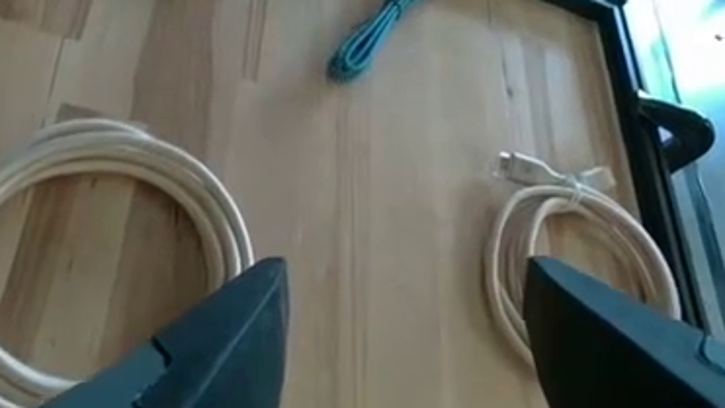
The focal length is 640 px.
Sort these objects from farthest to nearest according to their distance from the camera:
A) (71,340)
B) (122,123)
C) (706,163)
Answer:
(706,163), (122,123), (71,340)

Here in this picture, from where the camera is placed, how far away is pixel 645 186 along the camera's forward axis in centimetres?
49.3

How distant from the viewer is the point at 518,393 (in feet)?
1.213

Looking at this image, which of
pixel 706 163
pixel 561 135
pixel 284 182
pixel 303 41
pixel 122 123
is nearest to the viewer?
pixel 122 123

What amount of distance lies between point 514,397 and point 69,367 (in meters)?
0.237

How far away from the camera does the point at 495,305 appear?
37.8 cm

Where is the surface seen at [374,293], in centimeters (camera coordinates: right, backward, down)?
(0.7, -35.6, 5.0)

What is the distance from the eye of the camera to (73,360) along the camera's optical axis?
0.275 meters

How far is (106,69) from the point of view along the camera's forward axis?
1.115 ft

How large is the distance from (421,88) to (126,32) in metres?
0.197

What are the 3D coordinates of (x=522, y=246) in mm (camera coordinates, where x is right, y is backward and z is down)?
(101, -400, 27)

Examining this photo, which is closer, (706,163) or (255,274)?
(255,274)

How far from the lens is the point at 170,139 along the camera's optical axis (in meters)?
0.340

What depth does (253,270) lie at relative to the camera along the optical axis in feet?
0.327

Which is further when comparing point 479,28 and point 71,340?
point 479,28

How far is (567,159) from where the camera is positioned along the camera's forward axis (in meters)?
0.476

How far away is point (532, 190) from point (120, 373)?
15.04 inches

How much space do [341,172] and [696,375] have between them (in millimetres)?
320

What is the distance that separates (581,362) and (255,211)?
0.895 feet

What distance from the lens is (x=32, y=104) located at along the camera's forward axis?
1.027 ft

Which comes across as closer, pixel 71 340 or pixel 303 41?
pixel 71 340

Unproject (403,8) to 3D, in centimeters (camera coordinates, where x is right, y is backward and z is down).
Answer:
(2.9, -44.8, -14.1)

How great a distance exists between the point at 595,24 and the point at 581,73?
73 mm
